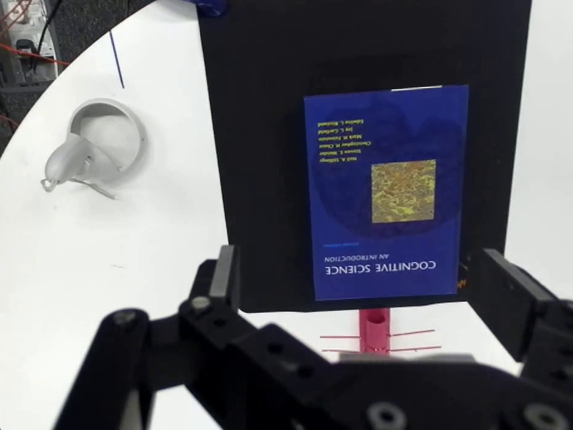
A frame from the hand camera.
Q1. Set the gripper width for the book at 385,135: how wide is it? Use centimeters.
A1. approx. 18 cm

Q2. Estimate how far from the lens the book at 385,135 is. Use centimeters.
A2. approx. 48 cm

